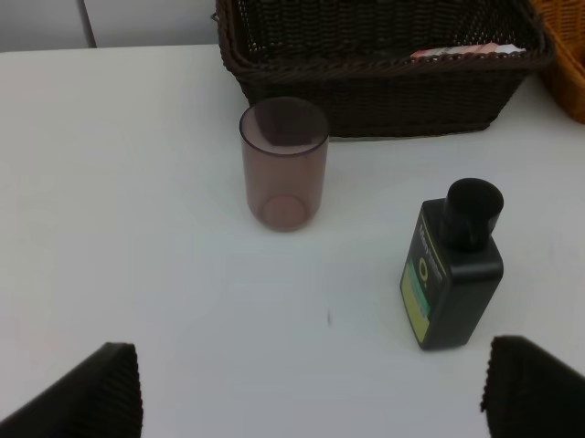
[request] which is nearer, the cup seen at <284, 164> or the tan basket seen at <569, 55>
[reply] cup
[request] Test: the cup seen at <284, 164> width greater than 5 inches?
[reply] no
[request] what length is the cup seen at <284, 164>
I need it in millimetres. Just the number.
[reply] 109
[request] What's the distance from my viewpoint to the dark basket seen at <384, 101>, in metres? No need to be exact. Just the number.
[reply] 0.50
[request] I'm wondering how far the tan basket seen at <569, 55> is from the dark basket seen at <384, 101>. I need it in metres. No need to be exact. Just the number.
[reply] 0.21
